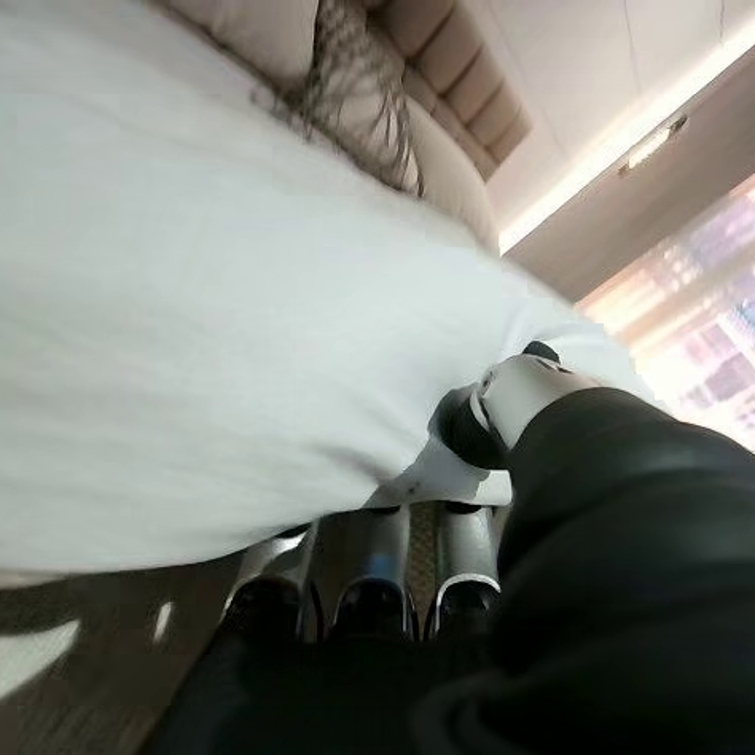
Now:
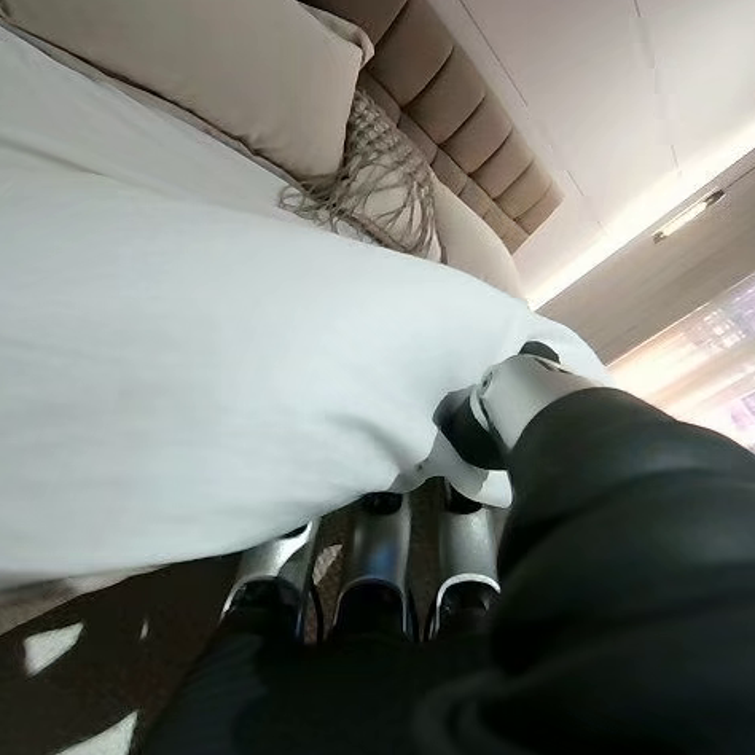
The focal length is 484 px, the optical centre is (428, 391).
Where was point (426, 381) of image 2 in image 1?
moved
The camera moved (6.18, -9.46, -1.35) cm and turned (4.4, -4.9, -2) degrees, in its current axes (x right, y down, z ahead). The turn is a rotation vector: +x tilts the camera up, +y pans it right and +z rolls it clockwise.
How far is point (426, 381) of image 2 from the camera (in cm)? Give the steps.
In image 1: it moved, so can't triangulate
Depth ≈ 11.2 cm
